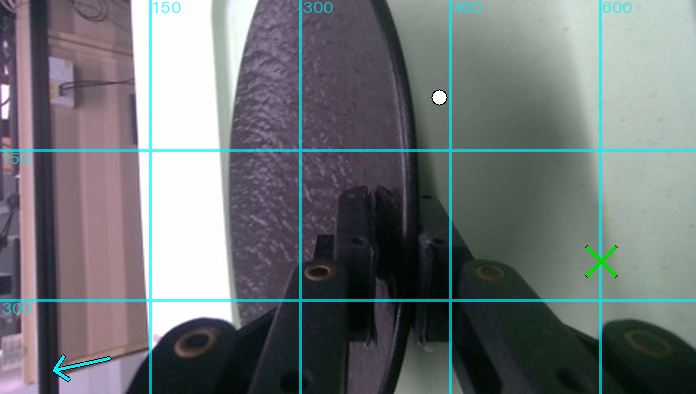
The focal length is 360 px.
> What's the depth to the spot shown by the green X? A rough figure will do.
The depth of the spot shown by the green X is 102 mm.
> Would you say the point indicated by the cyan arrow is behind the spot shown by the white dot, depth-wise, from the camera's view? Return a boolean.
True
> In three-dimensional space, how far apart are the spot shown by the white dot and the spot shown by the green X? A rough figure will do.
The estimated distance from the spot shown by the green X to the spot shown by the white dot is 79 mm.
